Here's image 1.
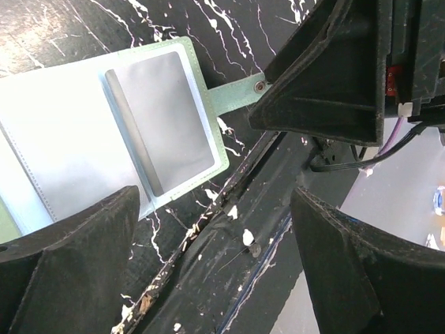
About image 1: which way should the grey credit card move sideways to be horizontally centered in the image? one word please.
Right
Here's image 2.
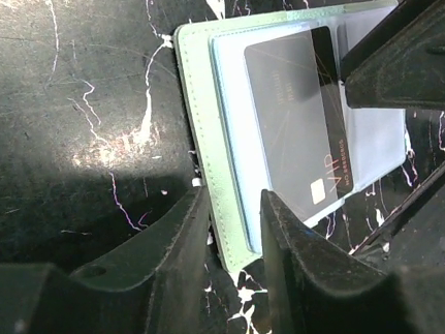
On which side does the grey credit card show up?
Right
